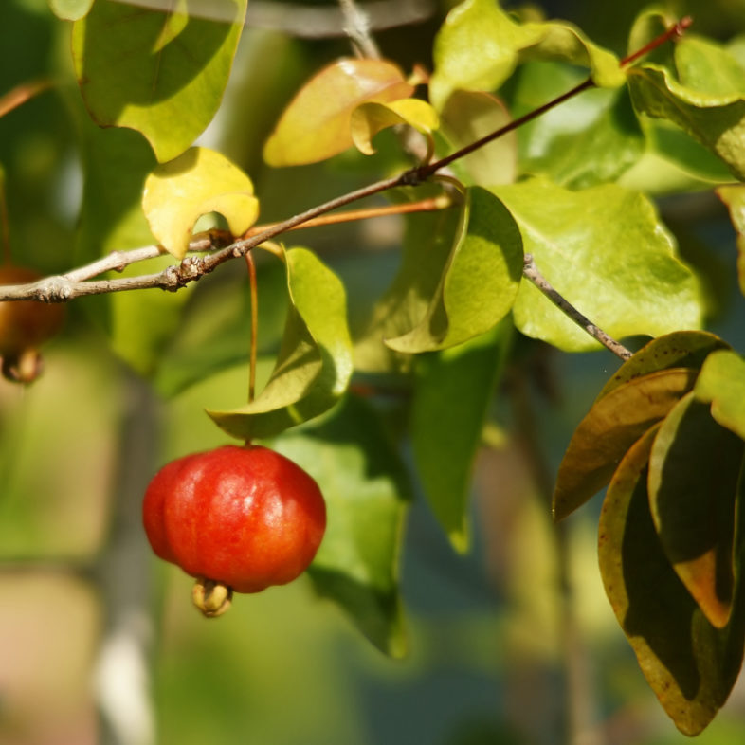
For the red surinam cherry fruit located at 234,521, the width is 1.0 inches.
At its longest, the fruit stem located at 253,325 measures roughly 1.1 inches.
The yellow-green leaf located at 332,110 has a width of 0.4 inches.
